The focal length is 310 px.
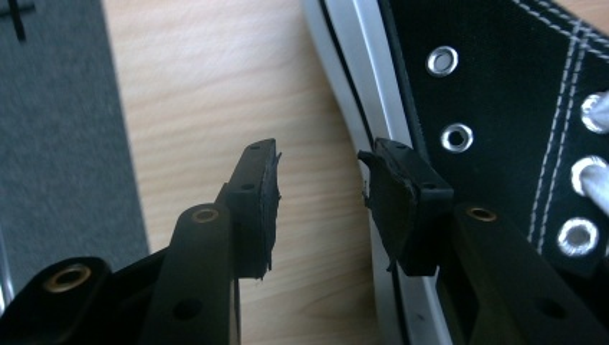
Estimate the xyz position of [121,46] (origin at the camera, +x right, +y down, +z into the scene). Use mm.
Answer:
(-95, -65, 160)

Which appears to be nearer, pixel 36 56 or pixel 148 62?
pixel 148 62

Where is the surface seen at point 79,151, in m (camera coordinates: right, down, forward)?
(-0.583, -0.055, 0.801)

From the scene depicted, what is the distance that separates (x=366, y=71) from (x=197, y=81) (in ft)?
0.284

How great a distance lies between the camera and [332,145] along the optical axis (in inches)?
6.43

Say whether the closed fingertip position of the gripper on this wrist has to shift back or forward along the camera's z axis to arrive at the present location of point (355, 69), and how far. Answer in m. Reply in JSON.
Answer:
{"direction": "forward", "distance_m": 0.025}

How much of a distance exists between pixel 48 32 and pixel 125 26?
0.891m

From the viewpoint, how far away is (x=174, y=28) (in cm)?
16.1

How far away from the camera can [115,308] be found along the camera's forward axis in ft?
0.208

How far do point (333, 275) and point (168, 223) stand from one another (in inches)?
3.52

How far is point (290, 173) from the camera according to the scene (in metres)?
0.162

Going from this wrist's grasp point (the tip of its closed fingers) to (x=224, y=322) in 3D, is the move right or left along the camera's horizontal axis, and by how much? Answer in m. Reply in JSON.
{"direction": "left", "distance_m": 0.022}

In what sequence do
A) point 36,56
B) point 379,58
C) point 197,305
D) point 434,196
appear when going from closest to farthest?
point 197,305 → point 434,196 → point 379,58 → point 36,56

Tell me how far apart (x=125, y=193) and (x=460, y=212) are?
0.893 meters

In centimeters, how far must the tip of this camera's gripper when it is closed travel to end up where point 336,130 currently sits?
5.8

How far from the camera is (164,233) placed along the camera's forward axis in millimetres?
159

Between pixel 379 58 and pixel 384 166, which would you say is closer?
pixel 384 166

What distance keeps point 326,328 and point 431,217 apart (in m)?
0.111

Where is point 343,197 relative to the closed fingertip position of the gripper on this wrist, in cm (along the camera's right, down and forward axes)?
(1.1, 1.1, 5.2)

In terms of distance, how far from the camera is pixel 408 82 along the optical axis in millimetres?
136

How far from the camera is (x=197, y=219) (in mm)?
75

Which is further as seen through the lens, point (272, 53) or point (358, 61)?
point (272, 53)

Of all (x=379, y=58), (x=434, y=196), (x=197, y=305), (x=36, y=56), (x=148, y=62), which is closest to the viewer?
(x=197, y=305)

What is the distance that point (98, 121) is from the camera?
0.801 metres

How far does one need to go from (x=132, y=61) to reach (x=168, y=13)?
0.101ft

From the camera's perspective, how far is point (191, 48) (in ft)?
0.528

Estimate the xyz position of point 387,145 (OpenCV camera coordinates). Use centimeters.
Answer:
(2.7, -0.9, 10.3)
